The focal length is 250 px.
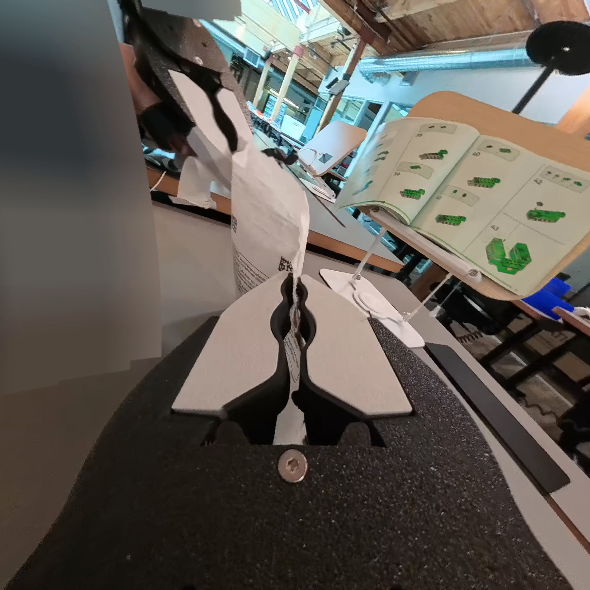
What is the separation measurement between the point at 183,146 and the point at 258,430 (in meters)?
0.246

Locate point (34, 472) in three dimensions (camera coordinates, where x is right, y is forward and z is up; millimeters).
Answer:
(-148, 141, -101)

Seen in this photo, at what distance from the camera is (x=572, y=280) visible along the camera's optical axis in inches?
109.02

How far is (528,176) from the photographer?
14.19 inches

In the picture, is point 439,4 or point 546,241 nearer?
point 546,241

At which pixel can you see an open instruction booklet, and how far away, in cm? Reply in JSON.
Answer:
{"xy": [463, 198], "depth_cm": 38.5}

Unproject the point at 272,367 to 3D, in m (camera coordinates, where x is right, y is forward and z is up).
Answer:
(-0.007, 0.075, -0.022)

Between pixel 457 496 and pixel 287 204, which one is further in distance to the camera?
pixel 287 204

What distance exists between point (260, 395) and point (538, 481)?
48.2cm

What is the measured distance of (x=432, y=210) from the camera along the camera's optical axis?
1.324ft

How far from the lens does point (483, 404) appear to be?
1.394ft

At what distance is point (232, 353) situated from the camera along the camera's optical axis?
79mm

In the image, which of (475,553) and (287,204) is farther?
(287,204)

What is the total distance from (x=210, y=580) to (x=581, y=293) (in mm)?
2779

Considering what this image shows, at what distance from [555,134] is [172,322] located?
0.573 m

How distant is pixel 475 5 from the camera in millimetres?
3619

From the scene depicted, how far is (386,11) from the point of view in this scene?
4476 mm

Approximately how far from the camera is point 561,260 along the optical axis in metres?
0.342
